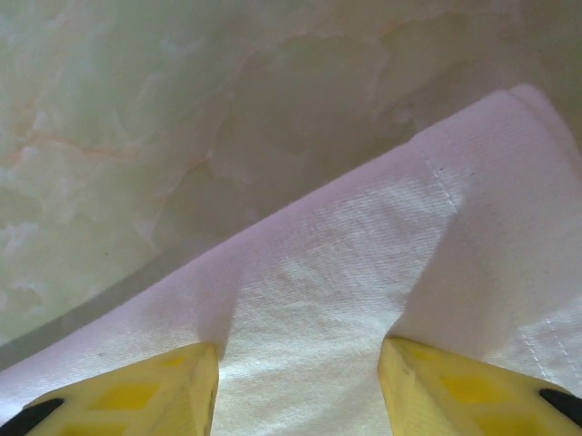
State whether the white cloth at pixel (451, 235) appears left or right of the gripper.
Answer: right
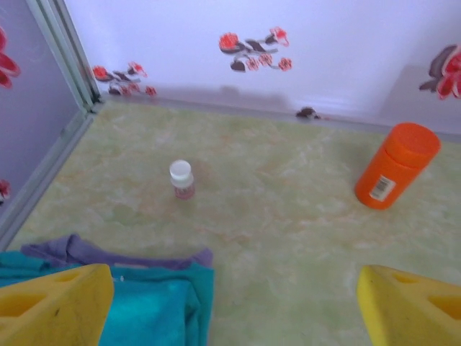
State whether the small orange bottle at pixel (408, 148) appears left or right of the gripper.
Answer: right
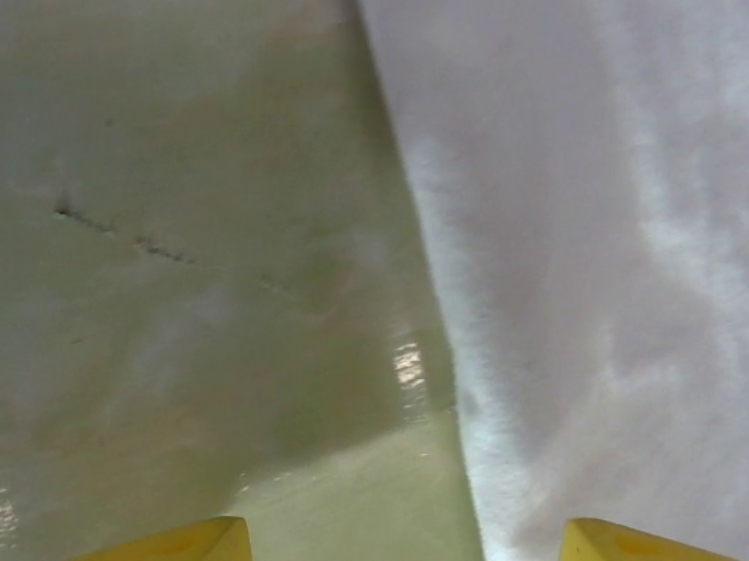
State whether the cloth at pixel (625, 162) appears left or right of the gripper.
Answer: right
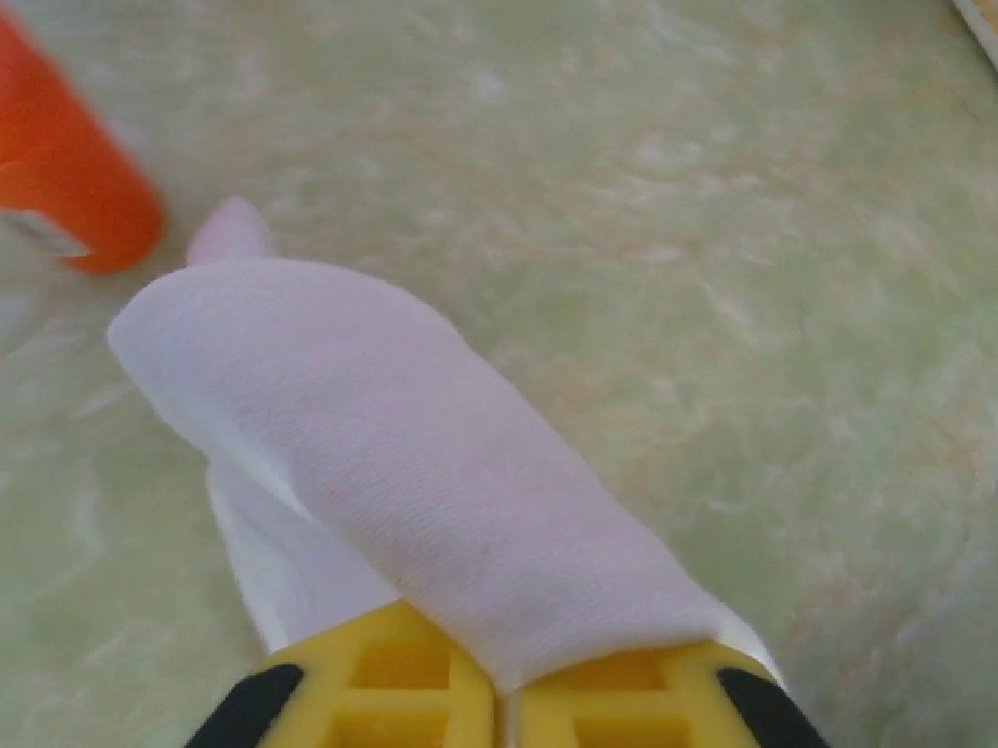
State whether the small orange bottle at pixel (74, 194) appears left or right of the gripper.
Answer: left
